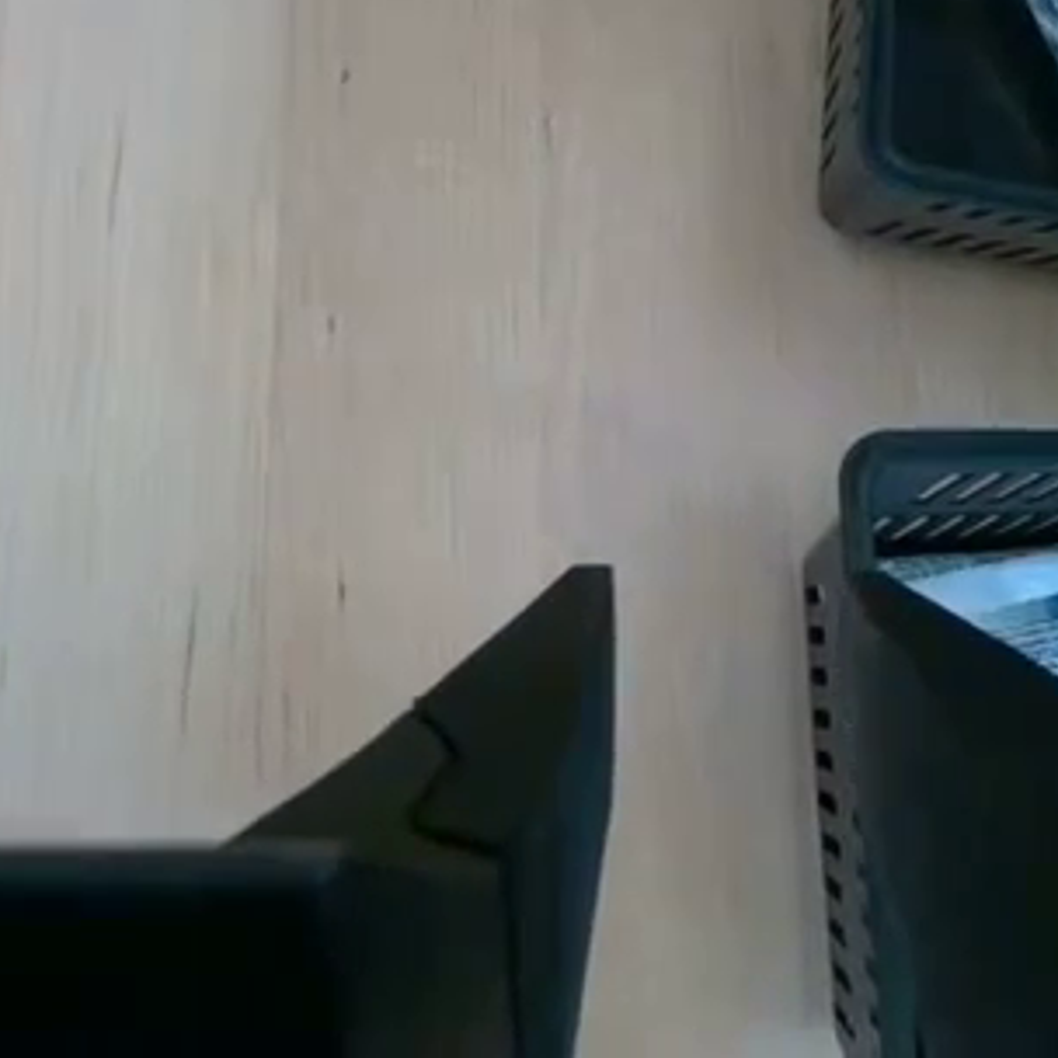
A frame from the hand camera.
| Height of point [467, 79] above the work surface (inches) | 0.0 |
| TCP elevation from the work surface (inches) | 3.7 |
